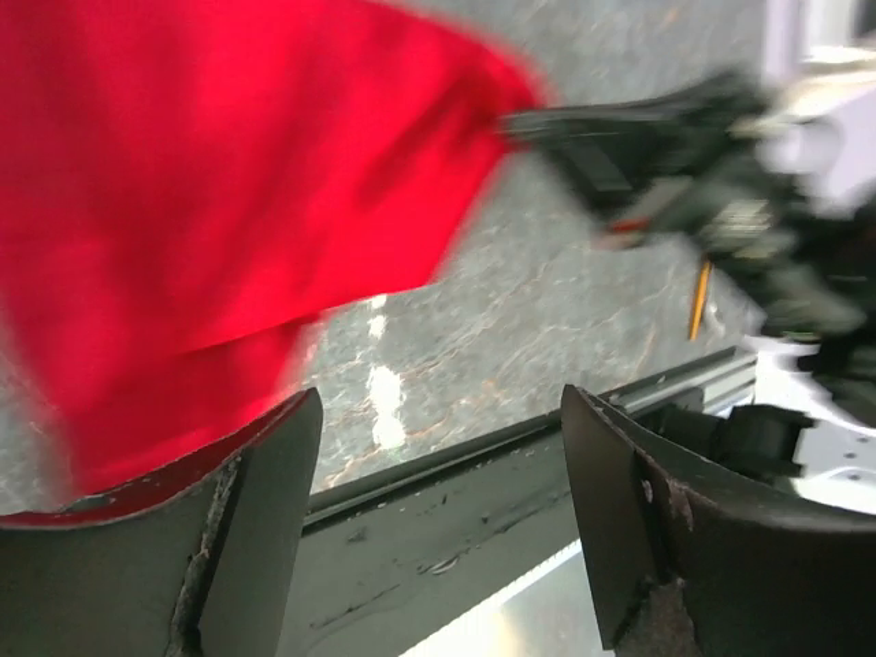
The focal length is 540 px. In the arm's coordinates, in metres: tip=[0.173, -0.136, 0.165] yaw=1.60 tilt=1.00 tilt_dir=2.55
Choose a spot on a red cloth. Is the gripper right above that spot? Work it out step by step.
Red cloth: at (229, 170)
Spot straight below the gripper: (226, 340)
Error right in the picture ≈ 0.005 m
Error up in the picture ≈ 0.084 m
Picture right, in the arm's axes = (cos(yaw), sin(yaw)) = (cos(1.60), sin(1.60)) = (-0.029, 1.000)
Picture up, in the arm's axes = (-sin(yaw), cos(yaw)) = (-1.000, -0.029)
Move = error right × picture right + error up × picture up = 0.005 × (-0.029, 1.000) + 0.084 × (-1.000, -0.029) = (-0.084, 0.003) m
Goal = tip + move = (0.173, -0.136) + (-0.084, 0.003) = (0.089, -0.133) m
Distance to move = √((-0.084)² + 0.003²) = 0.084 m
Lined up (within 0.02 m)? 0.084 ≥ 0.02, so no
